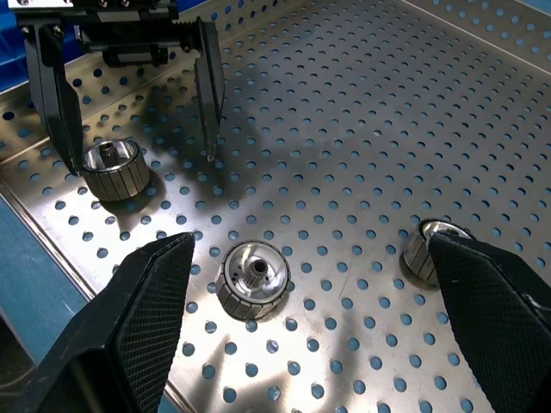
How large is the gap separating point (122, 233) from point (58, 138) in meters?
0.062

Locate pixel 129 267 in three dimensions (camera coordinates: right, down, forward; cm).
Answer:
(-3.1, 1.3, 7.3)

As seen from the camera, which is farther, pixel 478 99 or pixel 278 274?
pixel 478 99

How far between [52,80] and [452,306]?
7.59 inches

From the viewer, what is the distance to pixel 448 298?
0.297ft

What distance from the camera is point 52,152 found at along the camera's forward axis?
22.0cm

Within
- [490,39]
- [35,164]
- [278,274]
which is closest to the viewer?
[278,274]

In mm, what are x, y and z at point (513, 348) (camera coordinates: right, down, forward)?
(48, 28, 66)

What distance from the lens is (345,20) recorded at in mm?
332

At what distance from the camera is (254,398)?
162 mm

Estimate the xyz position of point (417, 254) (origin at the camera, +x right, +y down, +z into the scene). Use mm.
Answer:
(79, 26, 185)

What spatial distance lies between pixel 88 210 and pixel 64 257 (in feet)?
0.103

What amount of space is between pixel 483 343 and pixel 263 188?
161 millimetres

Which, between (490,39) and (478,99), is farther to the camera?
(490,39)

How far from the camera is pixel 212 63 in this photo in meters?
0.183

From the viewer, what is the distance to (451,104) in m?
0.280

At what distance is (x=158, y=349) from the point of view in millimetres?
72

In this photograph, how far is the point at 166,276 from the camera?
0.079 m

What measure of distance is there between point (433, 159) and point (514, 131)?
84 mm

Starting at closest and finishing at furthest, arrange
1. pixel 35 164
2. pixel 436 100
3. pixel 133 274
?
pixel 133 274 < pixel 35 164 < pixel 436 100

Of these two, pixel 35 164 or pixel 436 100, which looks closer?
pixel 35 164

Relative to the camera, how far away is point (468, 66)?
0.310 m

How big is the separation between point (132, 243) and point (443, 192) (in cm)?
20.5
